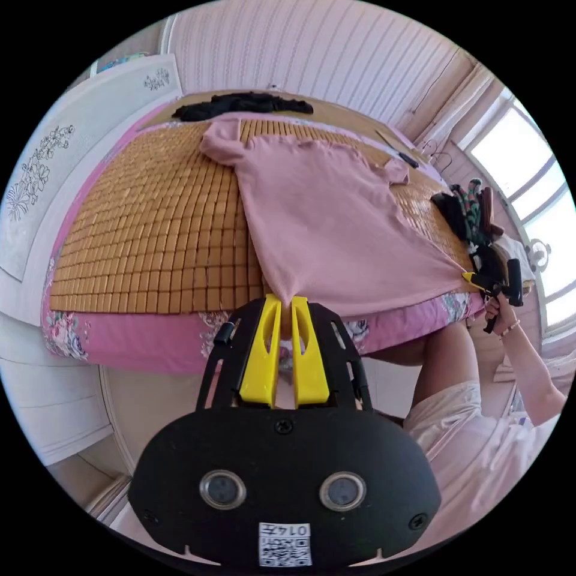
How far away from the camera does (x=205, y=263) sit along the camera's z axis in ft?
0.83

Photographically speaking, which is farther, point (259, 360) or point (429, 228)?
point (429, 228)

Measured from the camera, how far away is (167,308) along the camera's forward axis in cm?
22.4

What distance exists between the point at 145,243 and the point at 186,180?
0.19 metres

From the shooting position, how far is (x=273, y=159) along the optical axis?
357 mm

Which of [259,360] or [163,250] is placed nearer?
[259,360]

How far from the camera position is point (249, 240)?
281 millimetres

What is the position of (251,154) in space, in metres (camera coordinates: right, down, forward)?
(-0.101, -0.358, 0.337)

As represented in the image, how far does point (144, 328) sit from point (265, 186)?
35.8 cm

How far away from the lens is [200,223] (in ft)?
0.89

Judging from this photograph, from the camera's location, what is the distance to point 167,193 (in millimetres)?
280

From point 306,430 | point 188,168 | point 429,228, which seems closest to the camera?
point 306,430

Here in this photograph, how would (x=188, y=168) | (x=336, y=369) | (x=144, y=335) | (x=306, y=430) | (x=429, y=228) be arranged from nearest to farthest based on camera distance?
(x=306, y=430)
(x=336, y=369)
(x=144, y=335)
(x=188, y=168)
(x=429, y=228)

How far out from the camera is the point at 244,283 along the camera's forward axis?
25.9 centimetres

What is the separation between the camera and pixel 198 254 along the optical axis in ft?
0.84

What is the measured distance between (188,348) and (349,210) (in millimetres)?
422

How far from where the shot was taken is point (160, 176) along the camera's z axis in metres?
0.29

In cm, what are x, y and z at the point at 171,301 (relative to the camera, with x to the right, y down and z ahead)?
(-19.0, 1.2, 22.8)

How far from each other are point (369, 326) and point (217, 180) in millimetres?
449

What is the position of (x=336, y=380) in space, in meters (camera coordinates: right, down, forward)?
(0.020, 0.037, 0.066)

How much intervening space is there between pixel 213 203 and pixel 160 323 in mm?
245

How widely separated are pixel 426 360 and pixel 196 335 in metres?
0.57

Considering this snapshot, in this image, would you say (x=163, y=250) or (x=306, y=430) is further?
(x=163, y=250)
